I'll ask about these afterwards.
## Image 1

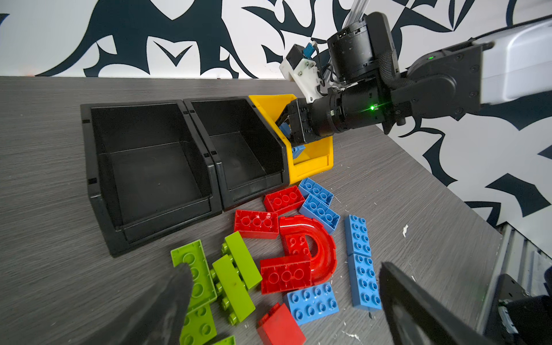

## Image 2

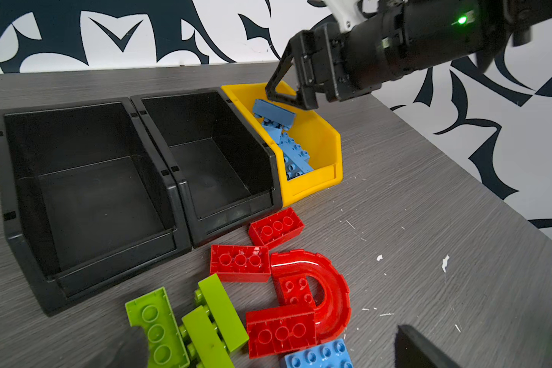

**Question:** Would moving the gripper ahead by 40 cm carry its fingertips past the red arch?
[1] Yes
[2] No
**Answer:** [1] Yes

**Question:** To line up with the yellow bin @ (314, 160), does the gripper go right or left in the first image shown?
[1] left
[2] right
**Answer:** [2] right

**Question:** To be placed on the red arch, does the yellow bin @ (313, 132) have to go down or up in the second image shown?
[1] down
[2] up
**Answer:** [1] down

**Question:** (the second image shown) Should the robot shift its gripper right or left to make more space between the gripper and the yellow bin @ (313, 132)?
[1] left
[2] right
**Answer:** [1] left

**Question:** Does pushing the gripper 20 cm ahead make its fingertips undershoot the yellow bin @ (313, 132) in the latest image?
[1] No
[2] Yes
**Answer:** [2] Yes

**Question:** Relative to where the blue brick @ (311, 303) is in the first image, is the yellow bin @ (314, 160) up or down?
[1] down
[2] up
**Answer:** [2] up

